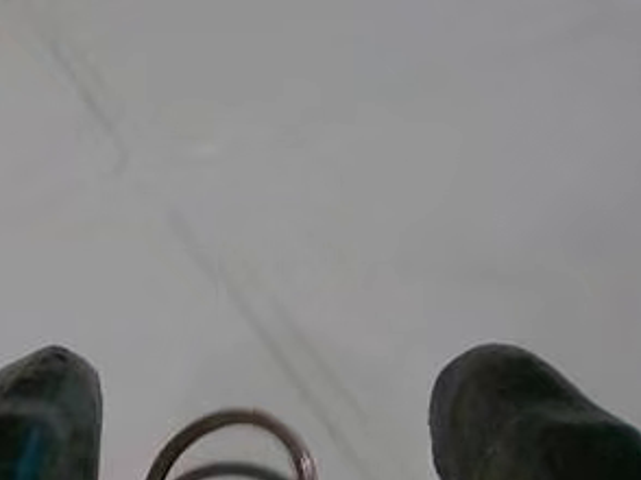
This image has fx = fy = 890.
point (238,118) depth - 20.9 cm
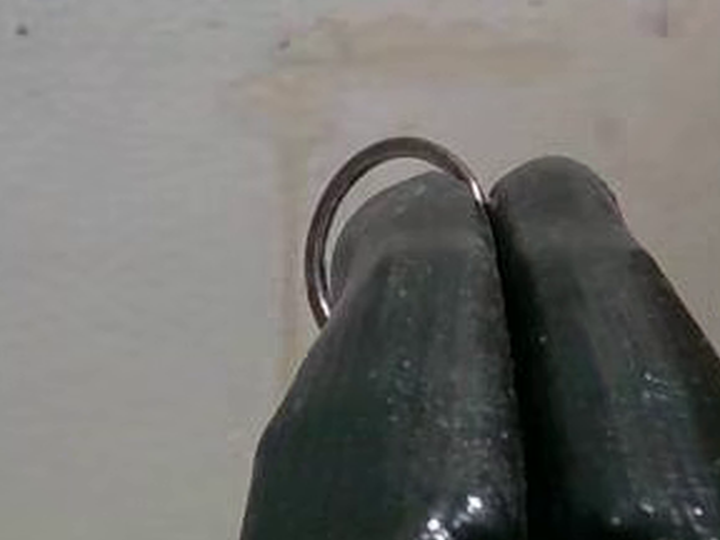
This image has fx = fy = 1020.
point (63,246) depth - 52.4 cm
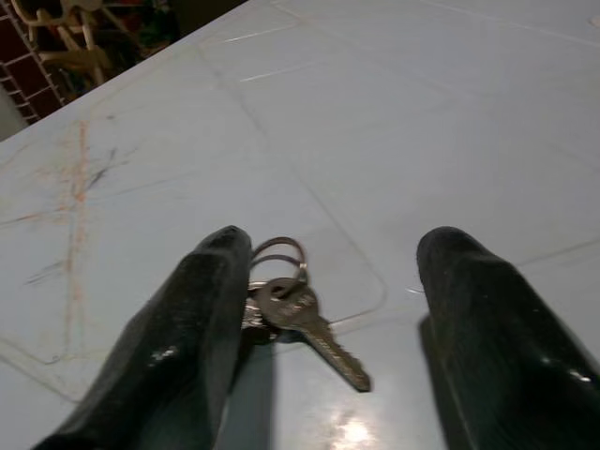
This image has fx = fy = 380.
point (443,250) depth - 8.9 cm
